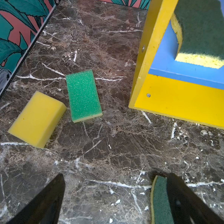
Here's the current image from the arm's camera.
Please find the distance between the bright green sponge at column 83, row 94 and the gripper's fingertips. 23.1 cm
